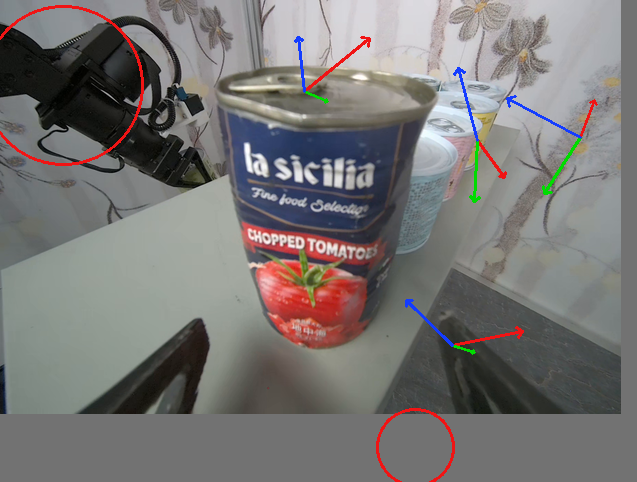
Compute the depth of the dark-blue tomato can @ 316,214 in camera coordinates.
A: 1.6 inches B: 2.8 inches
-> B
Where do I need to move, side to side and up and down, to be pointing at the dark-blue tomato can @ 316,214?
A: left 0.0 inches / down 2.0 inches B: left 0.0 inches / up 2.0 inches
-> B
